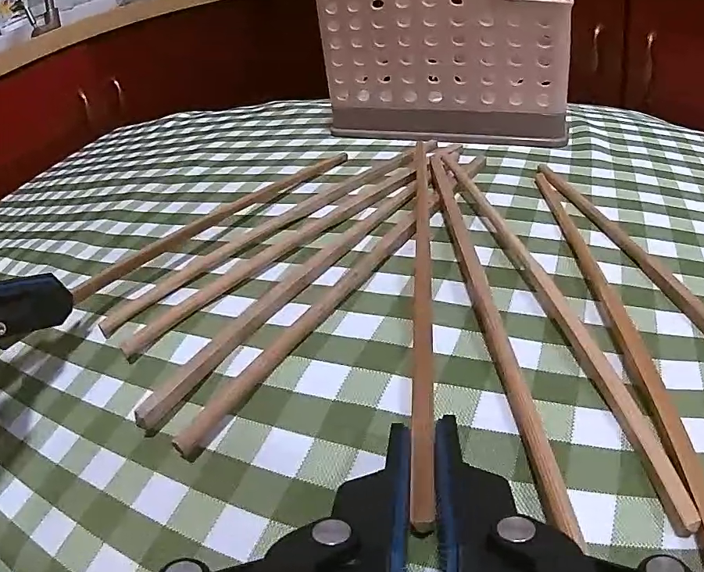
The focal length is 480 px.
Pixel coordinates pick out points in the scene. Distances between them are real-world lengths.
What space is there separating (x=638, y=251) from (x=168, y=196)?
0.966ft

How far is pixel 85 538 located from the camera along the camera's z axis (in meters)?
0.11

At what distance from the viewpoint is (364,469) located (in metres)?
0.12

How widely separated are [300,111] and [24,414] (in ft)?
1.22

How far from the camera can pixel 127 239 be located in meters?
0.28

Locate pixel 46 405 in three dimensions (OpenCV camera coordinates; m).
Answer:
(-0.128, 0.045, 0.165)

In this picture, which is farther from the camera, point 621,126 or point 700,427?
point 621,126

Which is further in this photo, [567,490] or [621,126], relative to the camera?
[621,126]

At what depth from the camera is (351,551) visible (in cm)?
7.3

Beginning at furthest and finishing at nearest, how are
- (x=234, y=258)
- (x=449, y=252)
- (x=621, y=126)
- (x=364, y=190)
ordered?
1. (x=621, y=126)
2. (x=364, y=190)
3. (x=234, y=258)
4. (x=449, y=252)

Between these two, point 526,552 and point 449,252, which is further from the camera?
point 449,252

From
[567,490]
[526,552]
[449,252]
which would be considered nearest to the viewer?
[526,552]

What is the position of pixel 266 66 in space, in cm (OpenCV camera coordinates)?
(-19.6, -47.7, 95.7)

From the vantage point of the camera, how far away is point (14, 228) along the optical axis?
0.36 meters

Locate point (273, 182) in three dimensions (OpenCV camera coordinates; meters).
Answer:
(-0.051, -0.067, 0.304)

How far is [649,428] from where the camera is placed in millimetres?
110

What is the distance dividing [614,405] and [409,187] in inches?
6.75

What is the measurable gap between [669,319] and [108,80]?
0.86 m

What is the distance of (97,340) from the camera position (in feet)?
0.64

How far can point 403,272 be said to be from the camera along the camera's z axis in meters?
0.20

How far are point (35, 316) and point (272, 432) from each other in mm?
115

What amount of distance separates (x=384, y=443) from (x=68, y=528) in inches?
4.13

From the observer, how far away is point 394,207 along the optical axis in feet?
0.80
